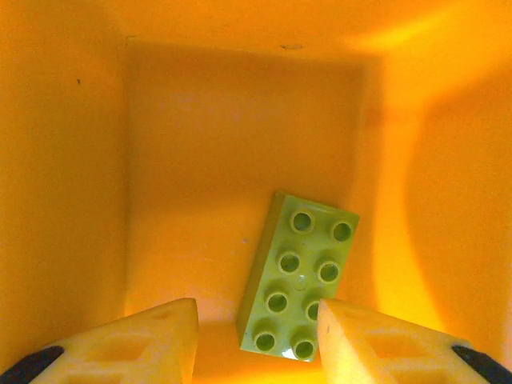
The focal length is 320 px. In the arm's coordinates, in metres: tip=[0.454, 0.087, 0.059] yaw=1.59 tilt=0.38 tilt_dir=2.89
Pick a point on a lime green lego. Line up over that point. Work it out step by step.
Lime green lego: at (300, 272)
Where the gripper would land: (248, 277)
Gap right in the image ≈ 0.019 m
Gap up in the image ≈ 0.004 m
Image right, in the arm's axes = (cos(yaw), sin(yaw)) = (cos(1.59), sin(1.59)) = (-0.019, 1.000)
Image up, in the arm's axes = (-sin(yaw), cos(yaw)) = (-1.000, -0.019)
Move = gap right × image right + gap up × image up = 0.019 × (-0.019, 1.000) + 0.004 × (-1.000, -0.019) = (-0.004, 0.019) m
Goal = tip + move = (0.454, 0.087) + (-0.004, 0.019) = (0.450, 0.106) m
Length of the move = √((-0.004)² + 0.019²) = 0.019 m
Lined up before moving (within 0.02 m)? 0.019 < 0.02, so yes
